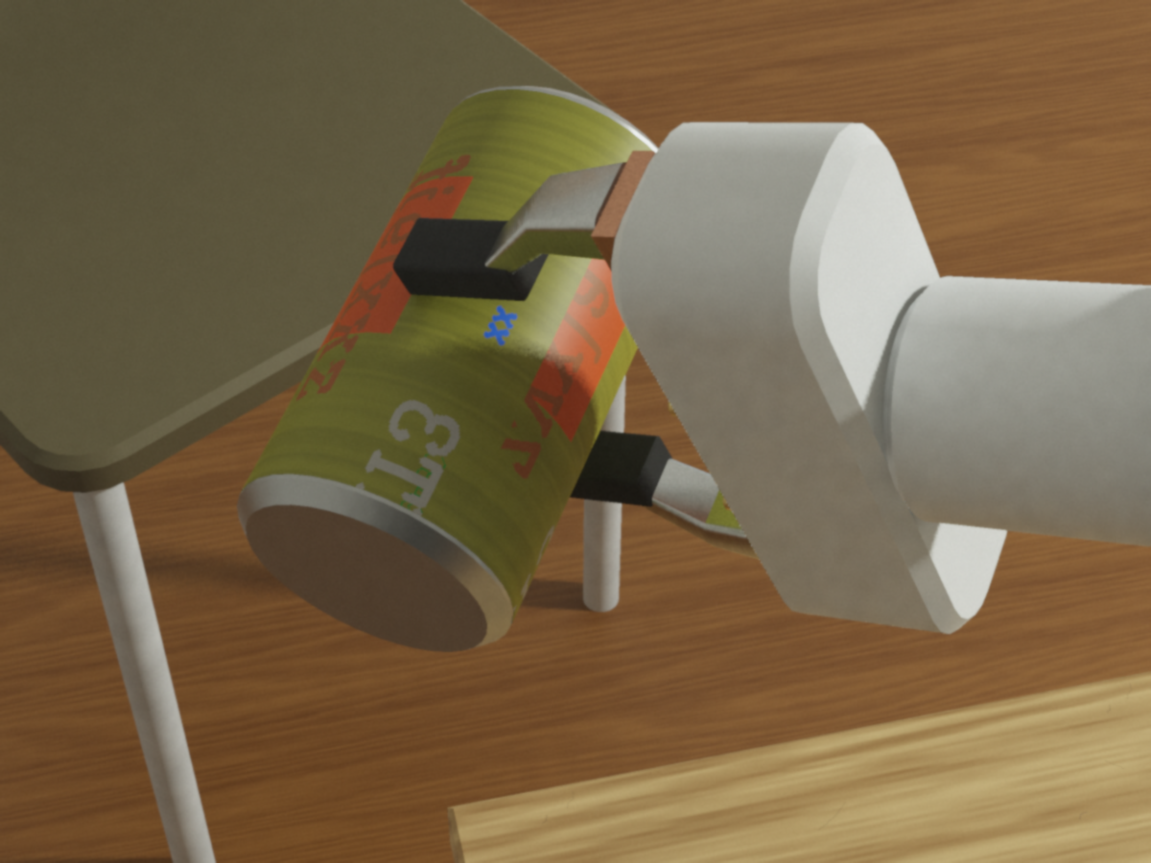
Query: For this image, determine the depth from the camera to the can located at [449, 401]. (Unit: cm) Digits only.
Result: 44
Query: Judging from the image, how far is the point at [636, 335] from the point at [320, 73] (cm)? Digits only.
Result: 98
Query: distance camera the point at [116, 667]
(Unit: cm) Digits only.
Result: 159
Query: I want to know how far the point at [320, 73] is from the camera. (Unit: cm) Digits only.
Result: 134
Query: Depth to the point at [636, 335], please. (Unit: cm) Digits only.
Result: 40
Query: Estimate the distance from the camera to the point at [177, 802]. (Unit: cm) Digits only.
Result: 137
